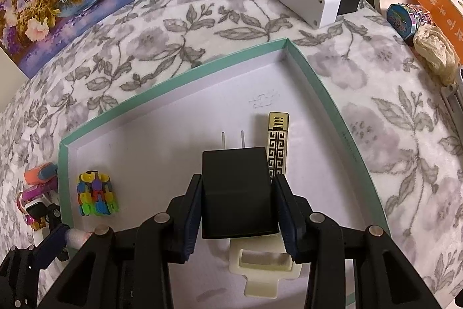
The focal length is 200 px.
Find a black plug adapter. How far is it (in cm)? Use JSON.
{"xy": [237, 191], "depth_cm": 10.4}
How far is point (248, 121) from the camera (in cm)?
18.1
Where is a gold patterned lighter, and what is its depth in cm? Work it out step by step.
Location: (277, 145)
Endpoints: (267, 144), (287, 145)
Size in the image = sqrt((287 - 267)^2 + (145 - 144)^2) = 20 px
True size ≈ 1.5 cm
Distance = focal length * true size / size in the image = 200 * 1.5 / 20 = 15.0 cm
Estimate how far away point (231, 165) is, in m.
0.112
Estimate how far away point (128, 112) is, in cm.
19.2
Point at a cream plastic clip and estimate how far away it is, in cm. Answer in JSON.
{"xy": [264, 268], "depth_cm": 11.6}
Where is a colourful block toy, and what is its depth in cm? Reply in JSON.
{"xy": [95, 194], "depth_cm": 14.8}
